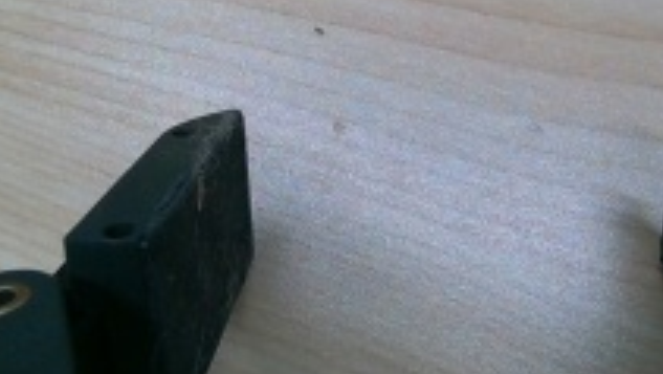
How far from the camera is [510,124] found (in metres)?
0.11

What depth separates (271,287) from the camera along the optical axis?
106 mm

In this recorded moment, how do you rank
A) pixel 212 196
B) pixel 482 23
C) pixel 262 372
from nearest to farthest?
1. pixel 212 196
2. pixel 262 372
3. pixel 482 23

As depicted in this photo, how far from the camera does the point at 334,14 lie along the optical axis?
0.13 meters

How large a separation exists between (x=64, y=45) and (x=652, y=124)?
0.11m

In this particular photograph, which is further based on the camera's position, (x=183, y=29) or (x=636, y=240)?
(x=183, y=29)

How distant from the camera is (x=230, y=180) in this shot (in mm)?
87

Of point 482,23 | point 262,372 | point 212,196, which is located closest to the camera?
point 212,196

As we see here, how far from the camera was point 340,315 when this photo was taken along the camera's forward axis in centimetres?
10.3

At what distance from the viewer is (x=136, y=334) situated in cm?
6.8

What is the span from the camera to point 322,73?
0.12m

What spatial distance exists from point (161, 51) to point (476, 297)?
2.78 inches

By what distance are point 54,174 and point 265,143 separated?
0.114 feet

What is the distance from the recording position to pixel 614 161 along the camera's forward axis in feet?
0.36

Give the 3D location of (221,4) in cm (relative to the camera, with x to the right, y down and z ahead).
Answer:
(-2.1, -3.5, 12.9)

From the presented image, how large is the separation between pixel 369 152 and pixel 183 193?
0.152ft

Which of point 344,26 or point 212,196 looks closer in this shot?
point 212,196

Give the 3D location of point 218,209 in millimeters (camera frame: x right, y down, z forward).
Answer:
(-13, 2, 83)

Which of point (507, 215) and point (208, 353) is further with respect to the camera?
point (507, 215)

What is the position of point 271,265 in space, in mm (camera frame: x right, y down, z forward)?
(-9, 12, 107)

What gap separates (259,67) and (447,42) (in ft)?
0.11

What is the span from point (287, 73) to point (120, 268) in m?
0.06

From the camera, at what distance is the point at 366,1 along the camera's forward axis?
0.416 feet
